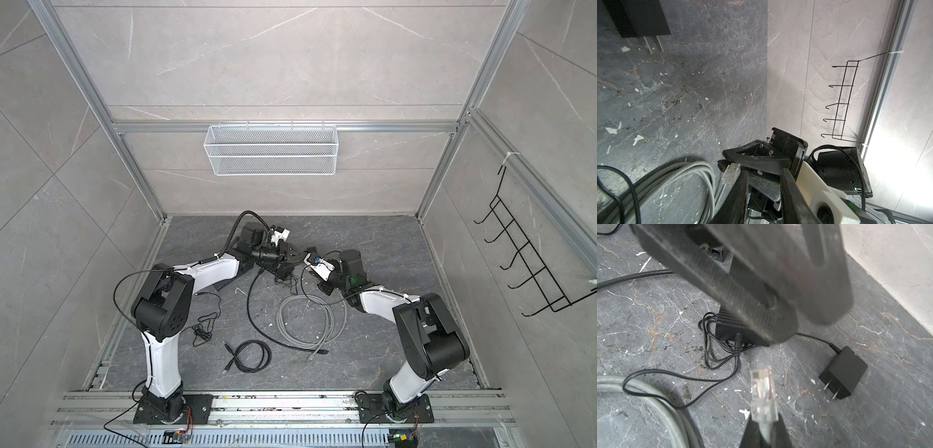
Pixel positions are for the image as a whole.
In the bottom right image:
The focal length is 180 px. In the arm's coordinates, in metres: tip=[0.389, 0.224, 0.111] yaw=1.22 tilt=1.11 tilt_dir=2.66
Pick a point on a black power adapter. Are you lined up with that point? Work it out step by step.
Black power adapter: at (843, 377)
Spot straight below the gripper: (765, 421)
Offset right in the picture ≈ 0.113 m
Offset up in the picture ≈ 0.055 m
Picture right, in the arm's axes = (cos(yaw), sin(yaw)) = (cos(1.22), sin(1.22)) = (0.344, 0.939)
Picture up, in the arm's axes = (-sin(yaw), cos(yaw)) = (-0.939, 0.344)
Move = offset right * picture right + offset up * picture up = 0.113 * (0.344, 0.939) + 0.055 * (-0.939, 0.344) = (-0.013, 0.125) m
Target = tip + move = (0.389, 0.224) + (-0.013, 0.125) = (0.376, 0.349) m
Length of the move = sqrt((-0.013)^2 + 0.125^2) = 0.126 m
Lined up (within 0.02 m)? 0.126 >= 0.02, so no
